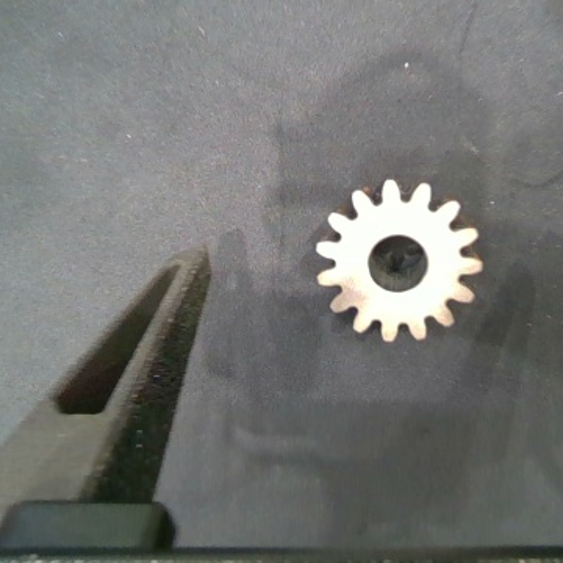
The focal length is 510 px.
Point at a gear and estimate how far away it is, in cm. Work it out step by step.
Pixel: (398, 218)
Opposite edges: (391, 180), (405, 323)
Span in pixels = √((405 − 391)² + (323 − 180)²) = 144 px
True span ≈ 3.7 cm
Distance from the camera = focal length × true span ÷ span in pixels = 510 × 3.7 ÷ 144 = 13.1 cm
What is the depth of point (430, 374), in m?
0.162
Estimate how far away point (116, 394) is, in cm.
8.0
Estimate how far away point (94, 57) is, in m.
0.146
